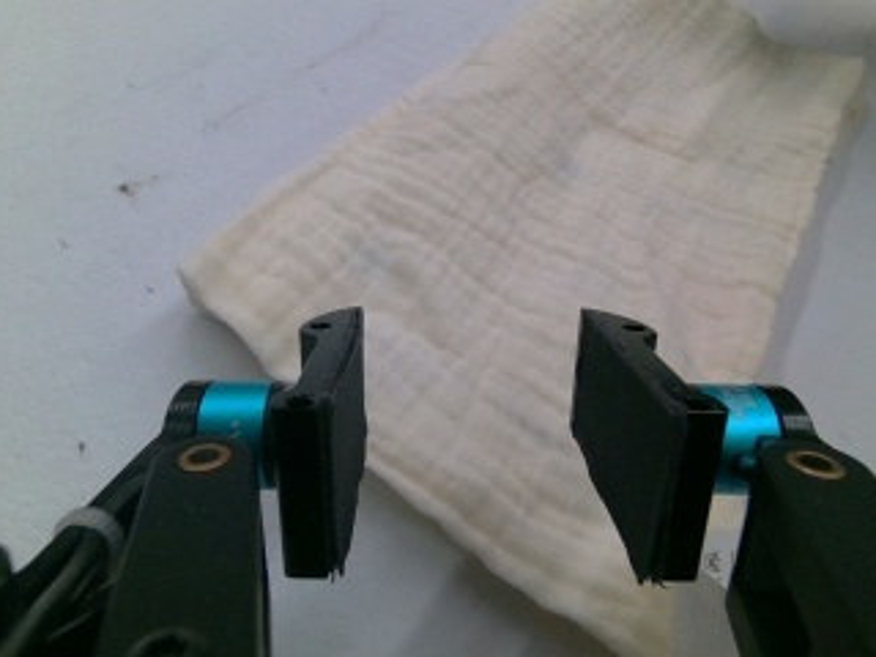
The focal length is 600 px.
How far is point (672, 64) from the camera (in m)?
0.253
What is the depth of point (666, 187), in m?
0.216
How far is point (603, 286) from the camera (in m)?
0.183
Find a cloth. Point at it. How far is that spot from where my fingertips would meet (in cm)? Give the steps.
Where the fingertips would meet: pixel (464, 367), depth ≈ 11.4 cm
Cloth: pixel (546, 247), depth ≈ 18.7 cm
Forward = object depth − fingertip depth = 18.7 − 11.4 = 7.3 cm
Right of the fingertips ≈ 3.2 cm
Down from the fingertips ≈ -3.3 cm
Straight-line distance = √(forward² + right² + down²) = √(7.3² + 3.2² + (-3.3)²) = 8.6 cm
